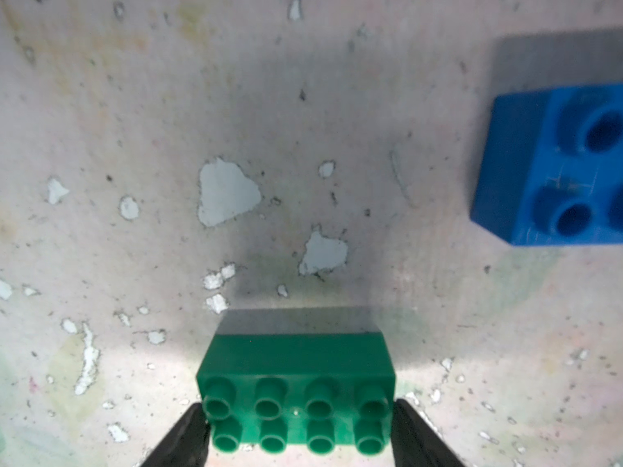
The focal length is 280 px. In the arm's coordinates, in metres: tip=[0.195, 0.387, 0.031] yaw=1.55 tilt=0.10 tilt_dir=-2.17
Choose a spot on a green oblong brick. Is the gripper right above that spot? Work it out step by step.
Green oblong brick: pixel (295, 373)
Spot straight below the gripper: (294, 411)
Offset right in the picture ~ 0.001 m
Offset up in the picture ~ 0.018 m
Picture right, in the arm's axes = (cos(yaw), sin(yaw)) = (cos(1.55), sin(1.55)) = (0.021, 1.000)
Picture up, in the arm's axes = (-sin(yaw), cos(yaw)) = (-1.000, 0.021)
Move = offset right * picture right + offset up * picture up = 0.001 * (0.021, 1.000) + 0.018 * (-1.000, 0.021) = (-0.018, 0.001) m
New position = tip + move = (0.195, 0.387) + (-0.018, 0.001) = (0.177, 0.388) m
Length of the move = sqrt((-0.018)**2 + 0.001**2) = 0.018 m
Lined up (within 0.02 m)? 0.018 < 0.02, so yes
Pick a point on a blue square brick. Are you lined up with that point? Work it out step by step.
Blue square brick: pixel (585, 166)
Spot straight below the gripper: (294, 411)
Offset right in the picture ~ 0.064 m
Offset up in the picture ~ 0.076 m
Picture right, in the arm's axes = (cos(yaw), sin(yaw)) = (cos(1.55), sin(1.55)) = (0.021, 1.000)
Picture up, in the arm's axes = (-sin(yaw), cos(yaw)) = (-1.000, 0.021)
Move = offset right * picture right + offset up * picture up = 0.064 * (0.021, 1.000) + 0.076 * (-1.000, 0.021) = (-0.075, 0.066) m
New position = tip + move = (0.195, 0.387) + (-0.075, 0.066) = (0.120, 0.453) m
Length of the move = sqrt((-0.075)**2 + 0.066**2) = 0.100 m
Lined up (within 0.02 m)? 0.100 >= 0.02, so no
